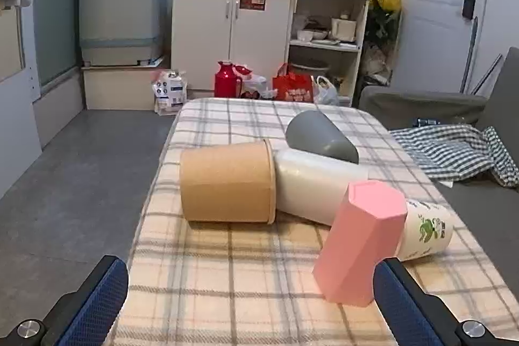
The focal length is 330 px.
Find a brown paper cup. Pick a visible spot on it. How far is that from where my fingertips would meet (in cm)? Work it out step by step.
Where the fingertips would meet: pixel (249, 255), depth: about 13.1 cm
Brown paper cup: pixel (227, 183), depth: about 29.8 cm
Forward = object depth - fingertip depth = 29.8 - 13.1 = 16.7 cm
Right of the fingertips: about -2.0 cm
Down from the fingertips: about -2.2 cm
Straight-line distance = sqrt(forward^2 + right^2 + down^2) = sqrt(16.7^2 + (-2.0)^2 + (-2.2)^2) = 17.0 cm
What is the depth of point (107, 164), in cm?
136.1
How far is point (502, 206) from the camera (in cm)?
74.9
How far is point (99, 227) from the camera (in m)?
1.02
